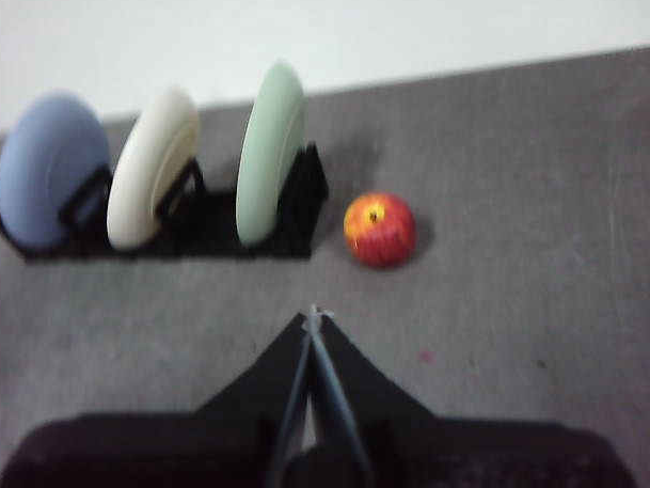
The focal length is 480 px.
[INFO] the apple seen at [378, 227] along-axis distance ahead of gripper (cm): 31
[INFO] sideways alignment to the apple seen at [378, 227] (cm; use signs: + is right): +6
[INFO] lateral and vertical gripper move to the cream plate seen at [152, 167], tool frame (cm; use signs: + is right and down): -16, +4
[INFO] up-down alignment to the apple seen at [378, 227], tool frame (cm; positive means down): +9
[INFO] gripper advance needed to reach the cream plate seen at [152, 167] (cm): 36
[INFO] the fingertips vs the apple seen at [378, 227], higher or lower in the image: lower
